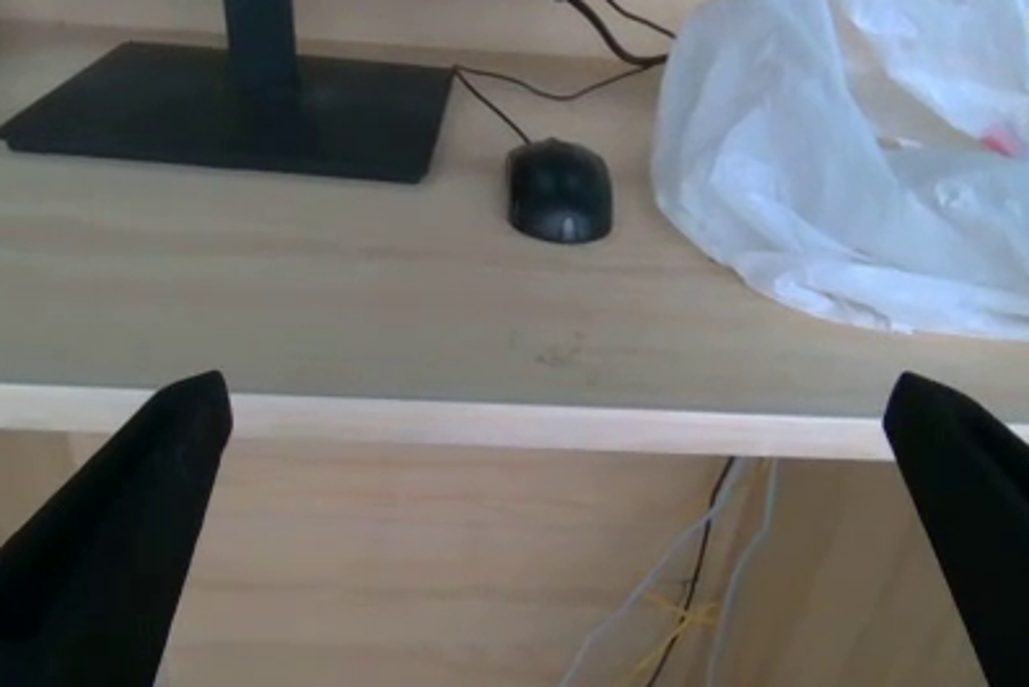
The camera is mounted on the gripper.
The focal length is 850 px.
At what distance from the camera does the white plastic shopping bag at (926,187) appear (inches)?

13.0 in.

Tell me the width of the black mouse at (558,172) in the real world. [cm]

5.0 cm.

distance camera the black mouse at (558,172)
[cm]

40.3 cm.

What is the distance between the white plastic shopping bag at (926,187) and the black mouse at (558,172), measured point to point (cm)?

16.0 cm.

